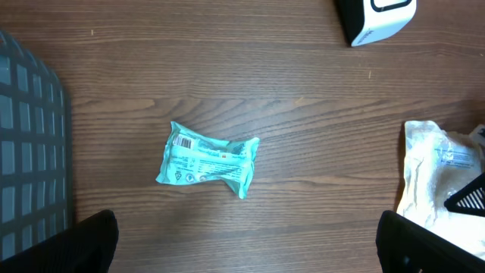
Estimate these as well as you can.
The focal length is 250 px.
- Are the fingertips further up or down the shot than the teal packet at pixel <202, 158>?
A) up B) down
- B
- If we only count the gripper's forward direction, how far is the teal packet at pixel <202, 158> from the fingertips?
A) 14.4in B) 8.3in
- B
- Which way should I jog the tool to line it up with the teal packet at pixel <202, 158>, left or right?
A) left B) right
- A
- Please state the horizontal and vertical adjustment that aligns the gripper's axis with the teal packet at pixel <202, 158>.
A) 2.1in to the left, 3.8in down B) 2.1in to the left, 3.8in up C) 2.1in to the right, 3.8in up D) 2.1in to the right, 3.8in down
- A
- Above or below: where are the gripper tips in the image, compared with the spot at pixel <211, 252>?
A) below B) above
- B
